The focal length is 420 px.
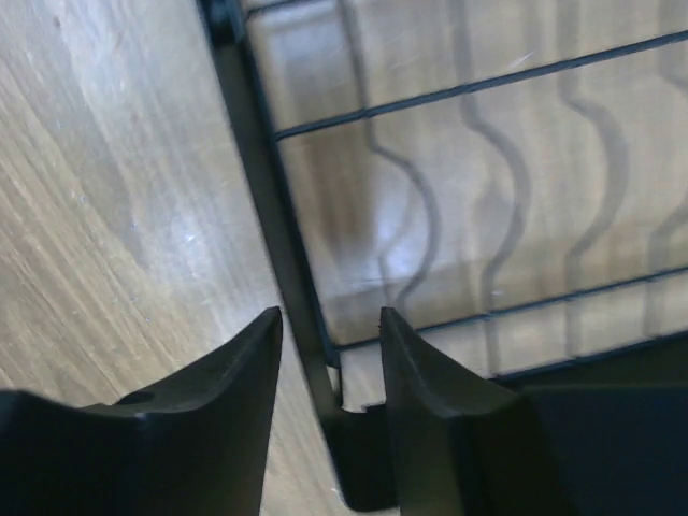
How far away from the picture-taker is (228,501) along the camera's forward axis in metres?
0.079

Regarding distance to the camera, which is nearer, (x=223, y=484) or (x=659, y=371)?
(x=223, y=484)

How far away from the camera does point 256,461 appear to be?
0.330 ft

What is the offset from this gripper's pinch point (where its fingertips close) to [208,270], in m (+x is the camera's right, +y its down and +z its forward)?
(-0.054, -0.015, 0.033)

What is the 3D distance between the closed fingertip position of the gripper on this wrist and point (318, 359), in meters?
0.061

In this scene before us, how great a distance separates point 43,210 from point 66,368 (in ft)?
0.253

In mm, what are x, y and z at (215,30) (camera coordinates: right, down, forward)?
(-46, -80, 147)

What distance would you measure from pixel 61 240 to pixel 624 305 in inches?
10.10

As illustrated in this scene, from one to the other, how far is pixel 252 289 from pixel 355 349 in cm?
5.7

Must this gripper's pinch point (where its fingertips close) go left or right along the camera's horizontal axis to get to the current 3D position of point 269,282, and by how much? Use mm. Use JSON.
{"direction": "left", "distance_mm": 28}

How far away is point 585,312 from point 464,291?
63 millimetres

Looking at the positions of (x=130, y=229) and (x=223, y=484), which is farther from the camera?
(x=130, y=229)

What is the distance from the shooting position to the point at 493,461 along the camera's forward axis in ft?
0.133

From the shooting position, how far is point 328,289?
18.9 cm

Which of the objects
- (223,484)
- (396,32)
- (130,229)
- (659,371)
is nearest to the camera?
(223,484)

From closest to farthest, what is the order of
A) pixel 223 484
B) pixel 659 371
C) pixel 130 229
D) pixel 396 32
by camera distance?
pixel 223 484 < pixel 396 32 < pixel 130 229 < pixel 659 371

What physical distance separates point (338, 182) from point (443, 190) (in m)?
0.044

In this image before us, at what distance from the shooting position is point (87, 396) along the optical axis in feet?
0.665

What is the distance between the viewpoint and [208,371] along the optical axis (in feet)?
0.293

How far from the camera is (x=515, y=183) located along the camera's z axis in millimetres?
176

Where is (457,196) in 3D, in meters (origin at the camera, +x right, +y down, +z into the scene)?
(0.046, -0.027, 0.177)

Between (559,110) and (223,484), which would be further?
(559,110)

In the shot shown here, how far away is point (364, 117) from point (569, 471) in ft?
0.491

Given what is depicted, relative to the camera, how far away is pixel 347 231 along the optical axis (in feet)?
0.589

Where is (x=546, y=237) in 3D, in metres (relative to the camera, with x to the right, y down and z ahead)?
(0.089, -0.010, 0.187)

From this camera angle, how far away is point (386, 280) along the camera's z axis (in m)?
0.190

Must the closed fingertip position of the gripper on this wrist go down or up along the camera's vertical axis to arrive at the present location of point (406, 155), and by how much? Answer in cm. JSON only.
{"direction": "up", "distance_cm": 6.2}
